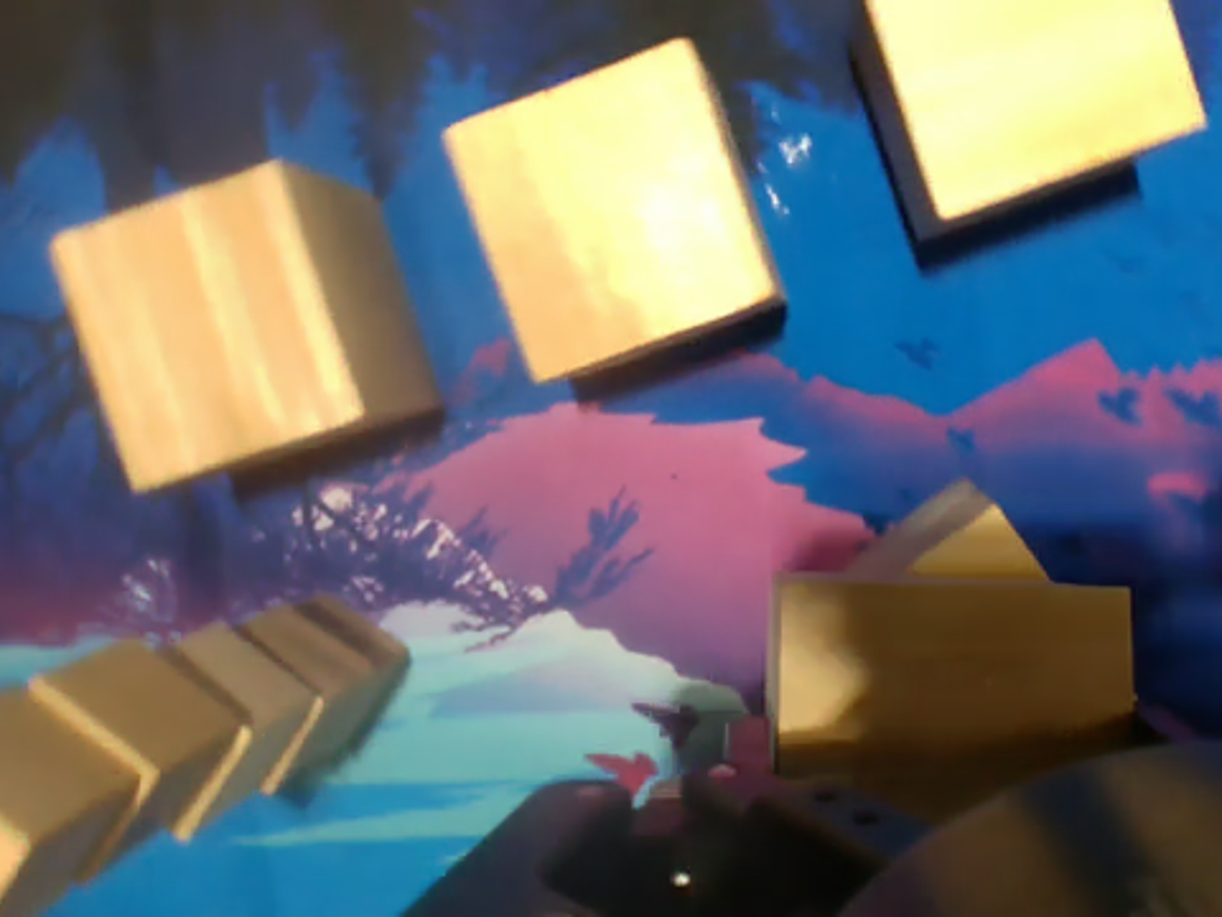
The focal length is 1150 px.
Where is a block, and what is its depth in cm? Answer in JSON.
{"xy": [609, 202], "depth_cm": 25.7}
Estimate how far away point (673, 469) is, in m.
0.32
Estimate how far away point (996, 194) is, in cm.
25.4
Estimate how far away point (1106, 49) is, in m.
0.25
